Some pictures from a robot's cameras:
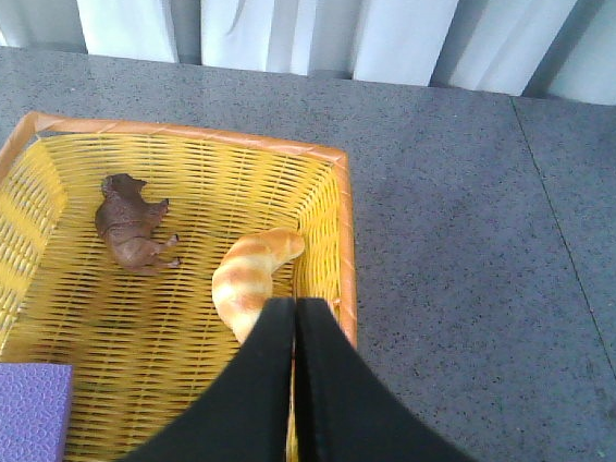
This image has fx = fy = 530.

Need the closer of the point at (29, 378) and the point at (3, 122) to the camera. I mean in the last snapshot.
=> That would be the point at (29, 378).
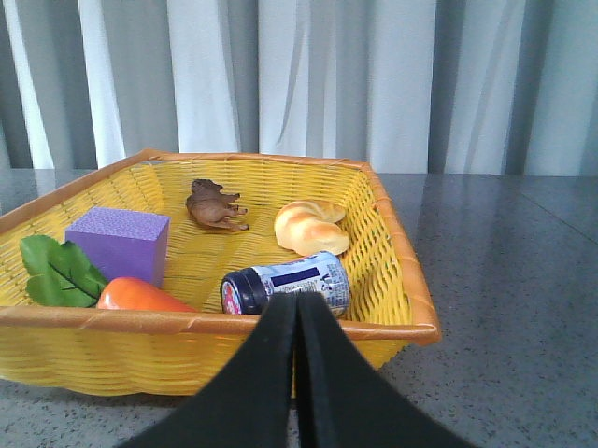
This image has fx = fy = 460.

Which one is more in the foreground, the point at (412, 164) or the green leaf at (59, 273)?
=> The green leaf at (59, 273).
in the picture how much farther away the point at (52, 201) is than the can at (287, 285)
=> 8.7 centimeters.
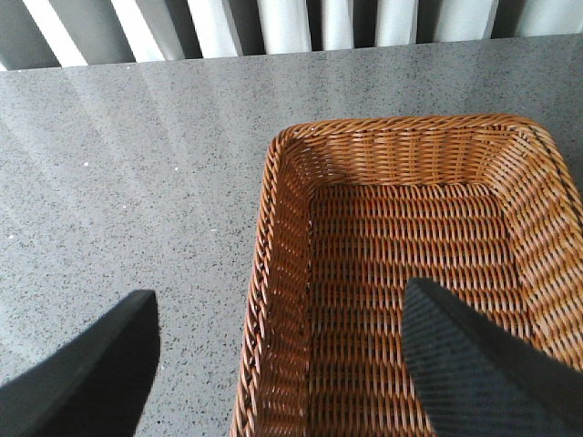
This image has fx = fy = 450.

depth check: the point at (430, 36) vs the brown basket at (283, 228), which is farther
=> It would be the point at (430, 36).
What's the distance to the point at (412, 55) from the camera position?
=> That's 57.7 centimeters.
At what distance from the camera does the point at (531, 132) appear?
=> About 38.4 centimeters from the camera.
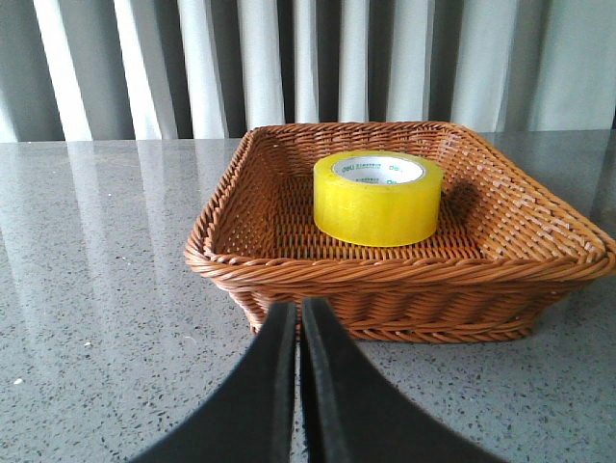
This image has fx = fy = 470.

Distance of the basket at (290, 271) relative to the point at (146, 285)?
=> Close to 16.3 centimeters.
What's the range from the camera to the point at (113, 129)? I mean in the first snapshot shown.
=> That's 46.3 centimeters.
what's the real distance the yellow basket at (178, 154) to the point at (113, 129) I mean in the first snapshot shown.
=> They're about 5.9 centimeters apart.
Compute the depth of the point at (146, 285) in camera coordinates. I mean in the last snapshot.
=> Roughly 36.2 centimeters from the viewpoint.
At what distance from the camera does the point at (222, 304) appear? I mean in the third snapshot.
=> 38.9 centimeters.
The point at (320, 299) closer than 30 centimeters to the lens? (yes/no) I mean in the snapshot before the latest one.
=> no
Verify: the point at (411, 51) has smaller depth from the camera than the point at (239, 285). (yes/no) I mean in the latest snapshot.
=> no
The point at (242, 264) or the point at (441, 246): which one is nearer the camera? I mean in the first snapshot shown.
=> The point at (242, 264) is the nearer one.
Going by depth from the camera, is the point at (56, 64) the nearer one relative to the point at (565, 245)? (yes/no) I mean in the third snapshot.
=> no
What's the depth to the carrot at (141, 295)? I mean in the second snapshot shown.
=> It's 29.0 centimeters away.
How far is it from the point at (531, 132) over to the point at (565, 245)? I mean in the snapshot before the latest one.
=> It's about 10.6 centimeters.
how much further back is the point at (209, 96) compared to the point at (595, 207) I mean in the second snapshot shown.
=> Looks like 10.3 centimeters.
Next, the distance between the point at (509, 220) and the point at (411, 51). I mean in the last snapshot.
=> About 43.8 centimeters.
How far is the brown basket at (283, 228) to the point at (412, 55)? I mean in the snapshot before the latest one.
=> About 33.1 centimeters, straight-line.
